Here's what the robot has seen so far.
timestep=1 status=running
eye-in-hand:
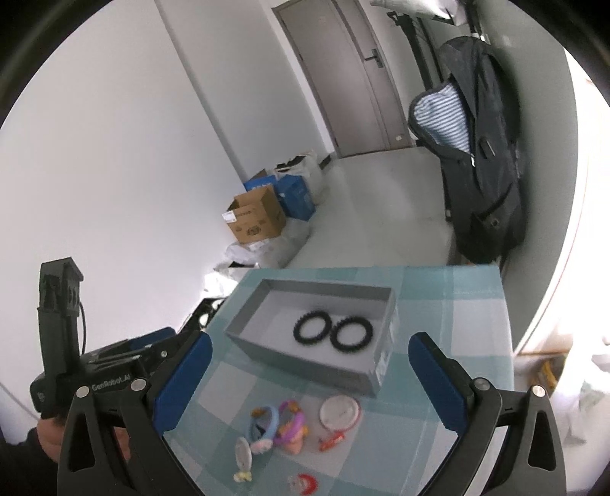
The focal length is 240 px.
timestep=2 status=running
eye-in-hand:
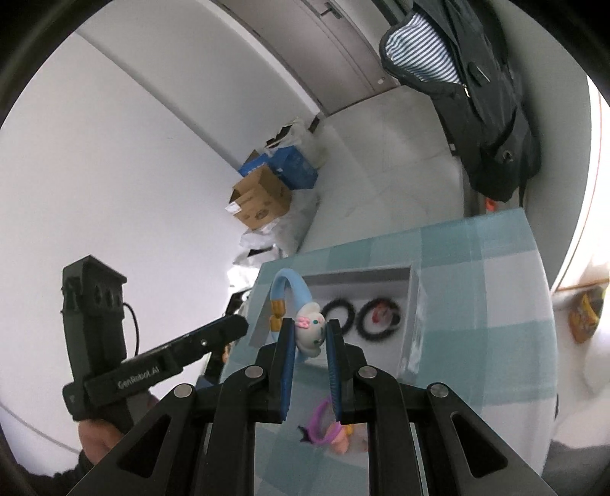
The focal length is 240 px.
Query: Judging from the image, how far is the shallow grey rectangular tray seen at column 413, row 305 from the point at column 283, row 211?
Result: 41.5 inches
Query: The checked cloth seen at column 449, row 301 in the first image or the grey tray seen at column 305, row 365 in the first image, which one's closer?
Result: The grey tray
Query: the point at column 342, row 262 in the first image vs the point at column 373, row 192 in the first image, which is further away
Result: The point at column 373, row 192 in the first image
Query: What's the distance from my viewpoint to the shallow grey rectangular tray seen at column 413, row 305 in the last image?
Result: 7.1 inches
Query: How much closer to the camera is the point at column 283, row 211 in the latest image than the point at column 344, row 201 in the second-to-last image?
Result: 15.3 inches
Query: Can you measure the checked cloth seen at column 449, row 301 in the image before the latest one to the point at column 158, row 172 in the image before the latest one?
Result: 47.8 inches
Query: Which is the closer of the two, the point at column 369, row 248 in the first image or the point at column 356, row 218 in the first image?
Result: The point at column 369, row 248 in the first image
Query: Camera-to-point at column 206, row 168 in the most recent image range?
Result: 44.5 inches
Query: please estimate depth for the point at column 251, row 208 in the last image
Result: 45.1 inches
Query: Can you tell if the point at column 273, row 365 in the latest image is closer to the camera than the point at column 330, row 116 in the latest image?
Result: Yes
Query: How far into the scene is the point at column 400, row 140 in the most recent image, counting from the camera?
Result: 45.5 inches
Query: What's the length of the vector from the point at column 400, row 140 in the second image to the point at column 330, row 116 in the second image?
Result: 53.0 inches
